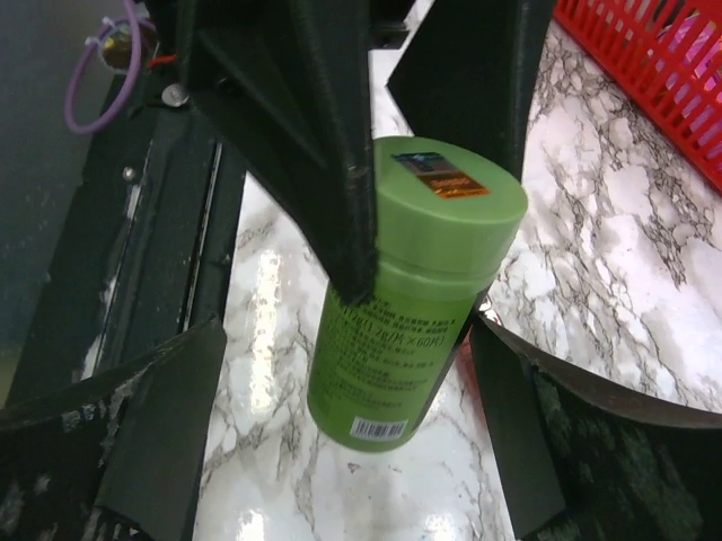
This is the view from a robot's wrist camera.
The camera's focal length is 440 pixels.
[request] Check whether the green bottle sits less than 2.3 cm away from the jaw tips.
[reply] Nope.
